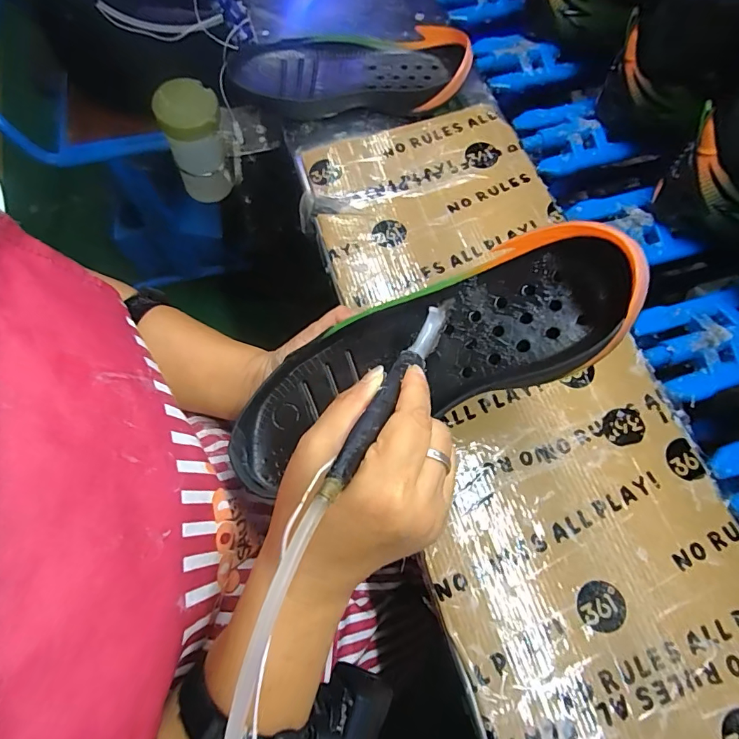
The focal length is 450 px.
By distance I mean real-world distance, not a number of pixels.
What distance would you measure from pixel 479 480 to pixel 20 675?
0.986ft

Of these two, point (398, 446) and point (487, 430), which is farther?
point (487, 430)

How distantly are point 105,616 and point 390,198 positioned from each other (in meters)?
0.423

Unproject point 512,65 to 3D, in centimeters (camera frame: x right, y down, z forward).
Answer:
(18.3, -39.3, 59.9)

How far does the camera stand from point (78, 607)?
0.171m

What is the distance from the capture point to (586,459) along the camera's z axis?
37.4 cm

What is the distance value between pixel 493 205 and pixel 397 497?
14.81 inches

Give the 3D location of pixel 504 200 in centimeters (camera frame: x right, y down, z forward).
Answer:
(13.7, -17.3, 47.1)

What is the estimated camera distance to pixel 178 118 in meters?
0.517

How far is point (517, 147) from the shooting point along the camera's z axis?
49.1cm

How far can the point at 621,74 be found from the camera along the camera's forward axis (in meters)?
0.508

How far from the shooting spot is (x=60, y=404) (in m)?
0.193

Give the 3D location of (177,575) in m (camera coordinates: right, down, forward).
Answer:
(-0.094, 0.101, 0.217)

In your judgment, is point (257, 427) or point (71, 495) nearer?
point (71, 495)

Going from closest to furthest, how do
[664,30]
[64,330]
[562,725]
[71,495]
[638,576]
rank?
[71,495]
[64,330]
[562,725]
[638,576]
[664,30]

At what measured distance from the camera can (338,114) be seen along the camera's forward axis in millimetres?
512

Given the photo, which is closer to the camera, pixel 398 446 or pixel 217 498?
pixel 398 446

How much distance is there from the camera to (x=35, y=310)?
0.204 metres

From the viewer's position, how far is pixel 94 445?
0.654 ft

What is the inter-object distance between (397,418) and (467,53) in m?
0.443

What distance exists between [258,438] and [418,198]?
302mm

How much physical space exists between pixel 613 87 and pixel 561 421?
0.399m

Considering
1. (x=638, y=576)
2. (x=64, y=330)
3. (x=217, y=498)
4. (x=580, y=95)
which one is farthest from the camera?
(x=580, y=95)
